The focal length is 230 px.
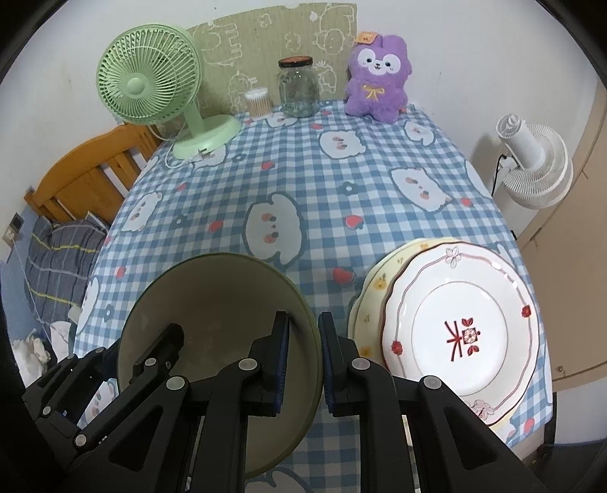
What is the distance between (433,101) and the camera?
1.492 ft

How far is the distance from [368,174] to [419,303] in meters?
0.218

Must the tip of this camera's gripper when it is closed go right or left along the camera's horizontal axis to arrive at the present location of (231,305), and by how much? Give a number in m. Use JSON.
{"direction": "left", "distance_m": 0.048}

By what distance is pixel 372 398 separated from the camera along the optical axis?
0.061m

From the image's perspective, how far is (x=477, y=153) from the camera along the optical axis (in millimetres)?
579

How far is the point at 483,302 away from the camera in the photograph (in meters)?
0.184

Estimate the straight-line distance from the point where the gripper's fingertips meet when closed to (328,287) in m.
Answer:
0.121

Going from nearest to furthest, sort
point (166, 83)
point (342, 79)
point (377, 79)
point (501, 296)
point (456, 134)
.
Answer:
point (501, 296)
point (166, 83)
point (377, 79)
point (342, 79)
point (456, 134)

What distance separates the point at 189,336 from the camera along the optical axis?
0.480 feet

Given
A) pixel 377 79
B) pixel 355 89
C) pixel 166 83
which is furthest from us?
pixel 355 89

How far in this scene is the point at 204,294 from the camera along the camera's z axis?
14.6 centimetres

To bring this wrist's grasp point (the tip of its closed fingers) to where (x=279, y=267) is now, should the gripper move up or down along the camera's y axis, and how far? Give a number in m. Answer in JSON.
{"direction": "up", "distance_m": 0.028}

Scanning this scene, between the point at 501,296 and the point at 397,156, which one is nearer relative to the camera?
the point at 501,296

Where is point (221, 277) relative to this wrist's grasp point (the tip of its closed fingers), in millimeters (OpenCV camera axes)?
(-51, -26, 11)

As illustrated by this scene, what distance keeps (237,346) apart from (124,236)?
1.110ft

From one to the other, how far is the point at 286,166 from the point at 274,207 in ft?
0.301

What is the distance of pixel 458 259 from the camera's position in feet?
0.633

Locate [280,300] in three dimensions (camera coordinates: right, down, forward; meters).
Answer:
(-0.011, 0.021, 0.122)

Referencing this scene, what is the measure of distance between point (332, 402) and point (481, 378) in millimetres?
189

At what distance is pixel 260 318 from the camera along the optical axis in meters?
0.143

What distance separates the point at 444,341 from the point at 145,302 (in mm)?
243

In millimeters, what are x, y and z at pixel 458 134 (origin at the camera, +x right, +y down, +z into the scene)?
(493, -395, 535)

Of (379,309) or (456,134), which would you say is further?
(456,134)

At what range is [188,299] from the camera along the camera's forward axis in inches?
5.63

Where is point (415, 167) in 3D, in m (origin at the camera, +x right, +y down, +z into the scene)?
(0.191, -0.157, 0.337)

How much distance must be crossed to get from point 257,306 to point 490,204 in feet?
1.247
